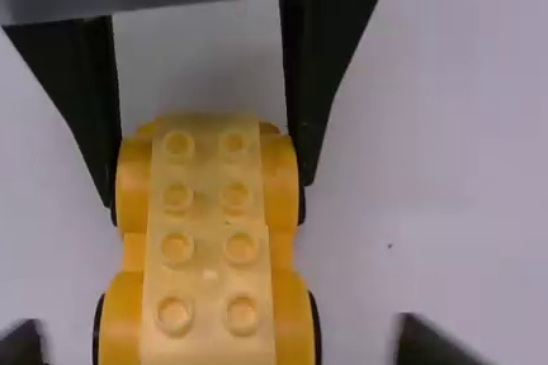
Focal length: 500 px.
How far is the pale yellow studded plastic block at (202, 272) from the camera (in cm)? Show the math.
Real size ≈ 3.1 cm
Edges: (145, 272), (270, 272)
Apparent size = 270 - 145 = 125 px
Distance = focal length × real size / apparent size = 500 × 3.1 / 125 = 12.4 cm
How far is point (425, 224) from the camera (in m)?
0.17
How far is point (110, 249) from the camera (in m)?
0.17
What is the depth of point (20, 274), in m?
0.16
